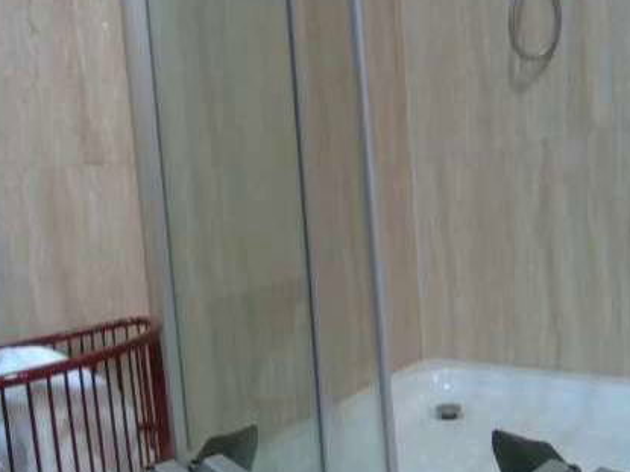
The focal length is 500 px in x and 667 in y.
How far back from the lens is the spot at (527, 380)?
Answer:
The photo places the spot at (527, 380) at a depth of 123.5 cm.
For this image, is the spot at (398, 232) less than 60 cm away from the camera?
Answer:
No.
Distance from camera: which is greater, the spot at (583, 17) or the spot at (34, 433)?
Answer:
Comparing the spot at (583, 17) with the spot at (34, 433), the object at greater depth is the spot at (583, 17).
